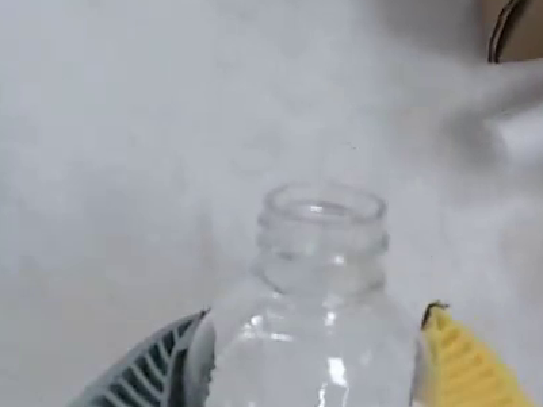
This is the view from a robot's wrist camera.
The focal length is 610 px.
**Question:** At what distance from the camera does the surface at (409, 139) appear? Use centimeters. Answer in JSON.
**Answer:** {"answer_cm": 19.2}

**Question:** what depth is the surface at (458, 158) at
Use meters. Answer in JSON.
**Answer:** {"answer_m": 0.189}

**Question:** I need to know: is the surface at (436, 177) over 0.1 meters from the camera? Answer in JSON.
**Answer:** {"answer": true}

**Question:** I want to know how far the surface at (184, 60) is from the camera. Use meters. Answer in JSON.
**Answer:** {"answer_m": 0.210}

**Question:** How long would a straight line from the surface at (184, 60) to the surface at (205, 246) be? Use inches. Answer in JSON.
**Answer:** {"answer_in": 2.5}

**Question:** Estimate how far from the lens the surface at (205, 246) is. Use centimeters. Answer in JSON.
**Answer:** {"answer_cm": 19.8}

